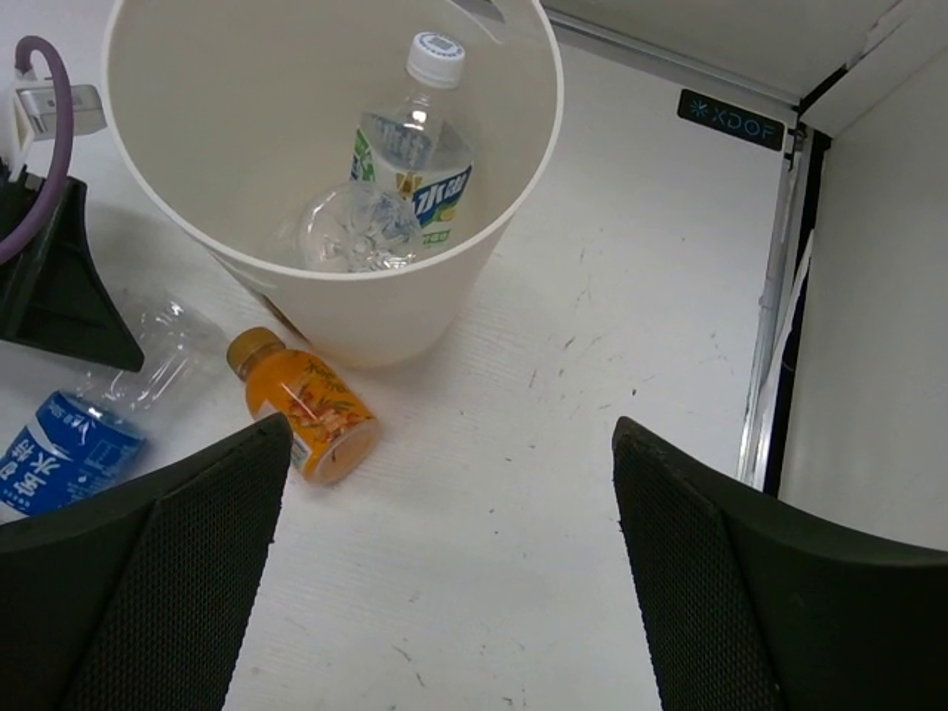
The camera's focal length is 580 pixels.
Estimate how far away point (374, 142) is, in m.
0.340
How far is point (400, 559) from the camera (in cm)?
43.6
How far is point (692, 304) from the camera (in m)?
0.515
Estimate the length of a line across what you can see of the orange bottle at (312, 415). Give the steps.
True size ≈ 12.6 cm
Edges: (244, 333), (355, 466)
Apparent size = √((355 - 244)² + (466 - 333)²) = 173 px
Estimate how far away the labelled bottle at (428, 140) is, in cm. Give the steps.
True size ≈ 6.8 cm
Edges: (357, 130), (470, 147)
Apparent size = √((470 - 357)² + (147 - 130)²) = 114 px
Depth = focal length × true size / apparent size = 580 × 6.8 / 114 = 34.6 cm
